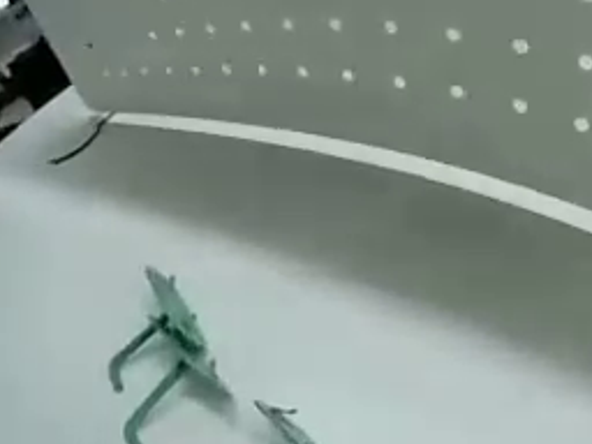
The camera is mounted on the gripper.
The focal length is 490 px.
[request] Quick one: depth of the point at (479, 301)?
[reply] It's about 6.7 in away.
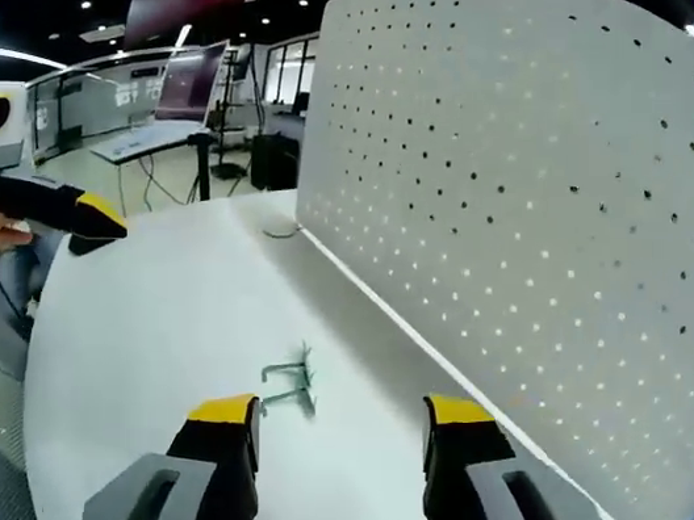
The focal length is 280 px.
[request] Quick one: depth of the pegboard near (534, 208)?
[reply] It's about 6.3 in away.
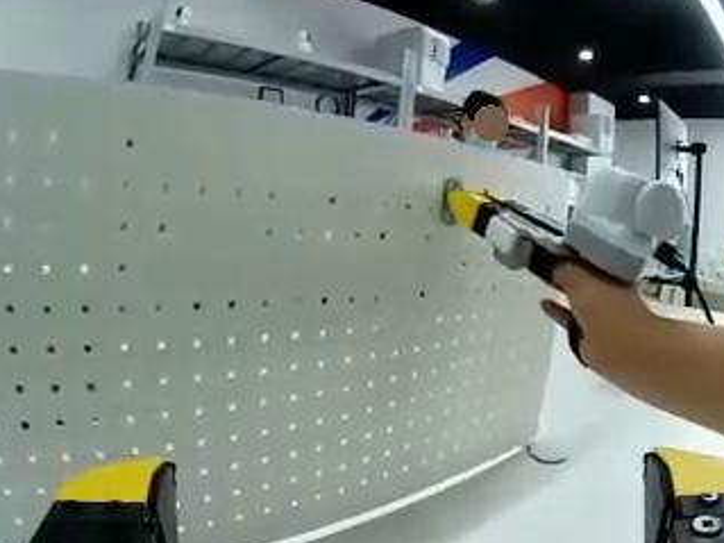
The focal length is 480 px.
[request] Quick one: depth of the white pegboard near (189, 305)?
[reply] It's about 12.2 in away.
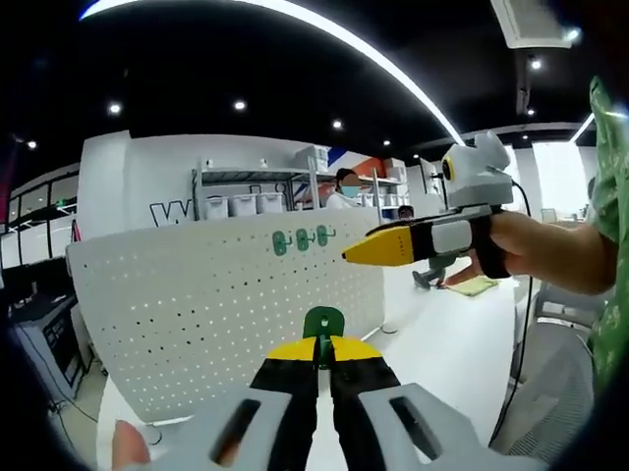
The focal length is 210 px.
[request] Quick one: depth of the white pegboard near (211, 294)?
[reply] It's about 11.7 in away.
